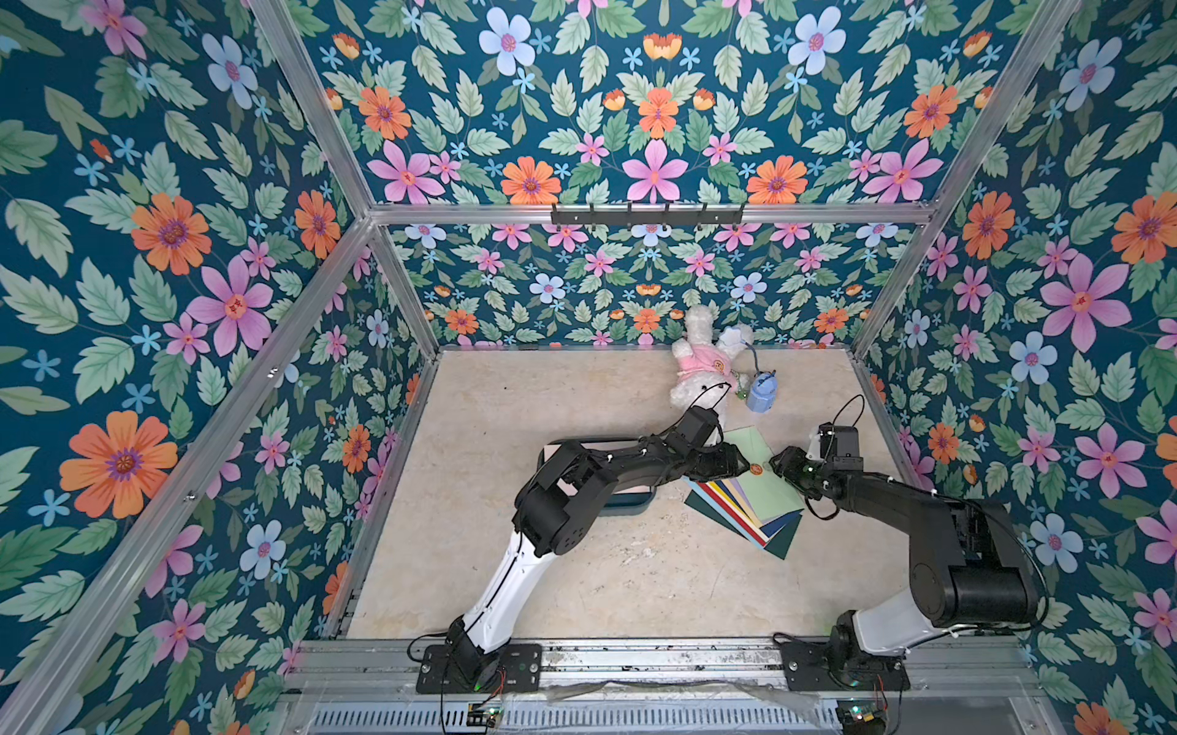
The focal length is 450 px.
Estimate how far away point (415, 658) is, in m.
0.760
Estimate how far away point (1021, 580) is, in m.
0.456
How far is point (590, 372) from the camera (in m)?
1.177
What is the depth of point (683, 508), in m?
0.937
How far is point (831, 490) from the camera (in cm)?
71.3
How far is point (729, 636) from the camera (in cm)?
78.6
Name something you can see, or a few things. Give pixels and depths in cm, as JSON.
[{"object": "dark green envelope", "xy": [780, 547], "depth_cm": 88.7}, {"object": "blue faceted toy figure", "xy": [764, 385], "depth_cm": 103.4}]
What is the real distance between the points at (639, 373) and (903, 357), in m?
0.643
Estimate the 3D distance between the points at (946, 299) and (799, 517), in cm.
55.6
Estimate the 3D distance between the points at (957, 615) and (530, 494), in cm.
49.0
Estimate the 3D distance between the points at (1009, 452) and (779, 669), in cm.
56.0
